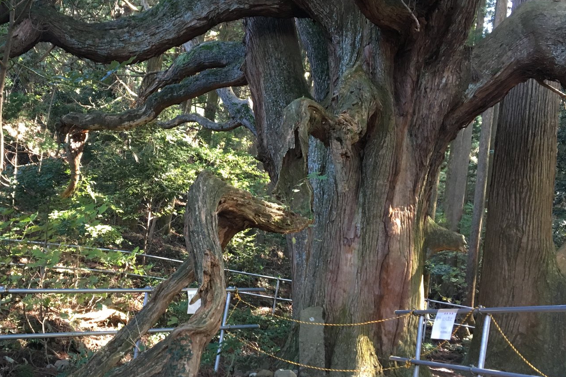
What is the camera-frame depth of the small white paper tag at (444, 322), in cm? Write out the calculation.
Opposite edges: (447, 308), (439, 339)
Actual span across the view ≈ 31.0 cm
Apparent span = √((447 − 439)² + (339 − 308)²) = 32 px
Focal length ≈ 620 px
Distance from the camera = focal length × actual span / apparent span = 620 × 31.0 / 32 = 600.6 cm
